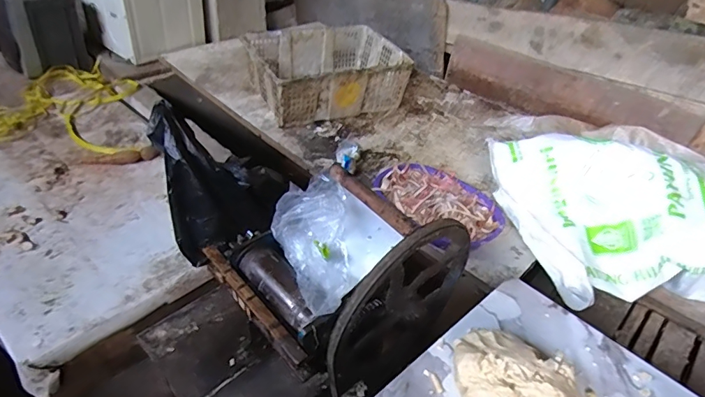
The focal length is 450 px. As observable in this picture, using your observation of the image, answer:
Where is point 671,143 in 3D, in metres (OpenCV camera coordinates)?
(0.931, -0.160, 1.319)

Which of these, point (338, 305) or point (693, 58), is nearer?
point (338, 305)

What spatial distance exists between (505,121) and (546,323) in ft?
2.952

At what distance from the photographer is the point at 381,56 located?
1558 millimetres

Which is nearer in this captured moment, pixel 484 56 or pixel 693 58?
pixel 693 58

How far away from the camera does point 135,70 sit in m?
1.564

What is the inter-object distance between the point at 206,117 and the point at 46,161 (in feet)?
2.197

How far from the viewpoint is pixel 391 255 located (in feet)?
1.671

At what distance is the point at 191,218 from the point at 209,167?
4.27 inches

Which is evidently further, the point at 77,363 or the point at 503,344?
the point at 77,363

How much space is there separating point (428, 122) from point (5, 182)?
1.158 meters

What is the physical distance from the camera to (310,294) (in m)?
0.581

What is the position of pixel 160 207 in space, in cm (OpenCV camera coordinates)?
(-45.6, 2.1, 107.2)

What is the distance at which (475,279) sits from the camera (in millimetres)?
966

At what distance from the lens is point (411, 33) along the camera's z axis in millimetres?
1758

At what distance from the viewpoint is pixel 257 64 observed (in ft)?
4.560

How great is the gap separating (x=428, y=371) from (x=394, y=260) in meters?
0.143

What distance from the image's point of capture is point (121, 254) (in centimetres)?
95.6

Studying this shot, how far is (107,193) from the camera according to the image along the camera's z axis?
1.093m

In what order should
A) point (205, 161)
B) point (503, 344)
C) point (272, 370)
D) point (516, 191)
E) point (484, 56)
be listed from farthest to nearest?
point (484, 56) > point (516, 191) > point (205, 161) > point (272, 370) > point (503, 344)

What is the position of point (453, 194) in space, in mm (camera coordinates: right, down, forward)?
(227, -9, 1018)

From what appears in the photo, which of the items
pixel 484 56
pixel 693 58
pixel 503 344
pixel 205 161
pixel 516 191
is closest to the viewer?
pixel 503 344

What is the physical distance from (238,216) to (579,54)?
1157 mm
